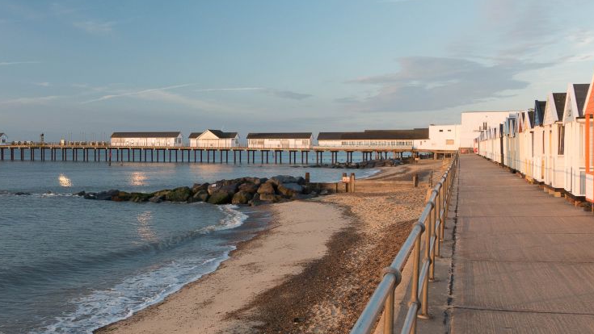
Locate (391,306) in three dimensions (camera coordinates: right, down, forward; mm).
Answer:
(439, 657, 2498)

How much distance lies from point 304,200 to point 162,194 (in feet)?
35.6

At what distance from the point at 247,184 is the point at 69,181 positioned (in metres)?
29.6

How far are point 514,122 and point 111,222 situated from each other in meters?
22.7

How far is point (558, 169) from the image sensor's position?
1666 cm

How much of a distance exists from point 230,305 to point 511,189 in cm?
1247

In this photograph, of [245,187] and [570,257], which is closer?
[570,257]

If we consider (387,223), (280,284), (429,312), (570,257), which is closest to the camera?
(429,312)

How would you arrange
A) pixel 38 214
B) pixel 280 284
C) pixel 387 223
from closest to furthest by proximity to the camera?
pixel 280 284, pixel 387 223, pixel 38 214

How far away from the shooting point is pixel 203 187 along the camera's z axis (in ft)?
124

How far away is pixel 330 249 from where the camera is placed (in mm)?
15972

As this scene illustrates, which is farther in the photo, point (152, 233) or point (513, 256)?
point (152, 233)

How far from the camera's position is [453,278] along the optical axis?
664cm

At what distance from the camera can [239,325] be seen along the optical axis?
30.0ft

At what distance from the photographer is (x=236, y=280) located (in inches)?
507

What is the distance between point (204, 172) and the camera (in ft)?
252

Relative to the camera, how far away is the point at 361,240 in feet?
56.4

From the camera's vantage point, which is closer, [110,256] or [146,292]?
[146,292]

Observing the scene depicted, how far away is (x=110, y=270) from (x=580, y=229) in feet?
40.2

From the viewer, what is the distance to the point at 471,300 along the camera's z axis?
5726 mm

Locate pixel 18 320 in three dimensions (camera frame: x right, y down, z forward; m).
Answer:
(-5.90, 3.26, 10.44)

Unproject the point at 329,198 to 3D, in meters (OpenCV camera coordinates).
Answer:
(1.93, 1.96, 32.00)

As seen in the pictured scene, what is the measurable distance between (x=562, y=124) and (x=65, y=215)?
24570 millimetres
